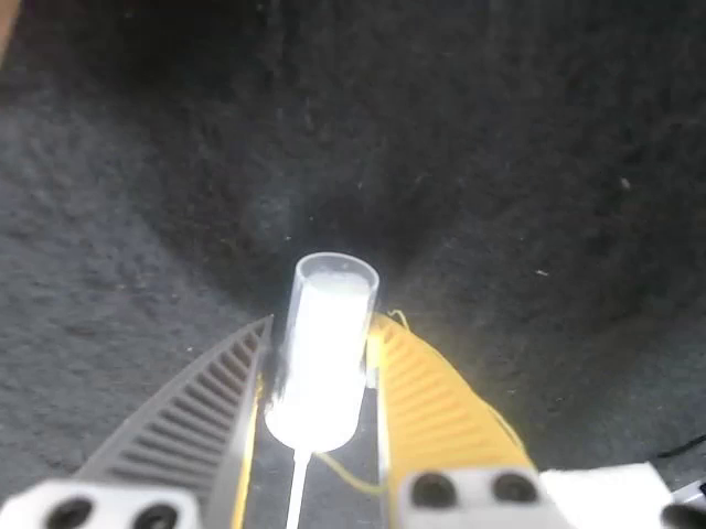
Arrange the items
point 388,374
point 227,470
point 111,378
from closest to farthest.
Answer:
1. point 227,470
2. point 388,374
3. point 111,378

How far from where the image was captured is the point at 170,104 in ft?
0.328

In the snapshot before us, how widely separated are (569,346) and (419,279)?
5.9 cm

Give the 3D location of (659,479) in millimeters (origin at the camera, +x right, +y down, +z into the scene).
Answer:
(132, 91, 207)

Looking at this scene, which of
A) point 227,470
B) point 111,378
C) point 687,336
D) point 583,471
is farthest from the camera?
point 583,471

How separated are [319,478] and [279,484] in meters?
0.014

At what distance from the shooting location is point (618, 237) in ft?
0.436

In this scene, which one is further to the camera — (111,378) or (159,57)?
(111,378)

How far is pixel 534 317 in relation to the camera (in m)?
0.146

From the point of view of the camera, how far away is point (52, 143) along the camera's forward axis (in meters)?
0.101

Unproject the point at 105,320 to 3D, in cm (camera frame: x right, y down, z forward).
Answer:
(-5.9, 1.5, 12.7)

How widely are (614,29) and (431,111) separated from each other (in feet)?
0.131

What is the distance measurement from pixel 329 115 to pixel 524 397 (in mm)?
117

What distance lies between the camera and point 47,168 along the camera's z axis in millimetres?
104

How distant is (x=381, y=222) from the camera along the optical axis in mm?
121

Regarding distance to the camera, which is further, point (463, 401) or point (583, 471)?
point (583, 471)

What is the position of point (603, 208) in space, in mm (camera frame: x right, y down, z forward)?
(67, -13, 127)

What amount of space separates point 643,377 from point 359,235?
117 millimetres

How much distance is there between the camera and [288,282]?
12.8cm

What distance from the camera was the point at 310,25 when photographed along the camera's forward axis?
0.095m

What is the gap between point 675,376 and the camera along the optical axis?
17.1cm

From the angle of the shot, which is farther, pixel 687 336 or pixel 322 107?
pixel 687 336

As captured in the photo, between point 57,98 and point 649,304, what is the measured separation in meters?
0.161
